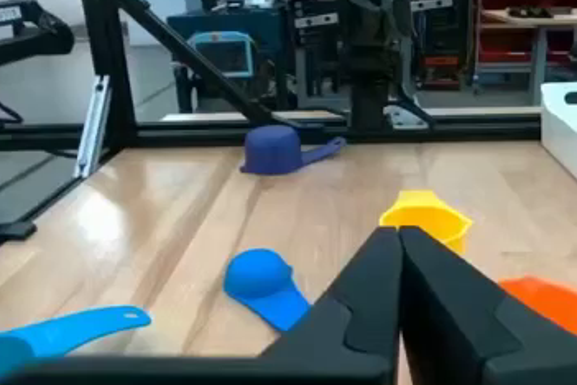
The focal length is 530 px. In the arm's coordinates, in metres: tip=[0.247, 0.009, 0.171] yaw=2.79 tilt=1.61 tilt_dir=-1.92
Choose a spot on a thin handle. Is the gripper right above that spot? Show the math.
Thin handle: at (53, 336)
Where the gripper would land: below the image
Gap right in the image: about -0.192 m
Gap up in the image: about 0.171 m
Image right, in the arm's axes = (cos(yaw), sin(yaw)) = (cos(2.79), sin(2.79)) = (-0.939, 0.344)
Image up, in the arm's axes = (-sin(yaw), cos(yaw)) = (-0.344, -0.939)
Move = gap right * image right + gap up * image up = -0.192 * (-0.939, 0.344) + 0.171 * (-0.344, -0.939) = (0.121, -0.227) m
New position = tip + move = (0.247, 0.009) + (0.121, -0.227) = (0.368, -0.218) m
Length of the move = sqrt(0.121^2 + (-0.227)^2) = 0.257 m
Lined up (within 0.02 m)? 0.257 >= 0.02, so no
